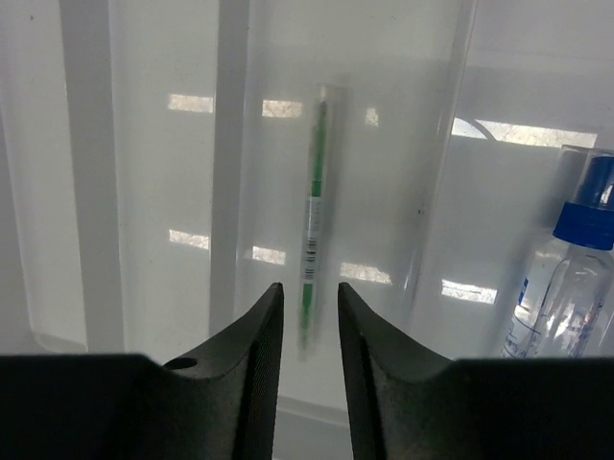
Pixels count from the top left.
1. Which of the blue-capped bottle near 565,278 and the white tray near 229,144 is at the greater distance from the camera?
Looks like the white tray.
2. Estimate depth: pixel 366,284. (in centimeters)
It's 20.7 centimeters away.
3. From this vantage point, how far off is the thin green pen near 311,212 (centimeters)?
The camera is 20.1 centimeters from the thin green pen near 311,212.
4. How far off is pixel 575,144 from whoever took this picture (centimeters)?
It's roughly 16.7 centimeters from the lens.
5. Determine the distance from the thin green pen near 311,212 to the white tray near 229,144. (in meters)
Approximately 0.056 meters.
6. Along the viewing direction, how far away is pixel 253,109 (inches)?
Pixel 253,109 sits about 7.5 inches away.
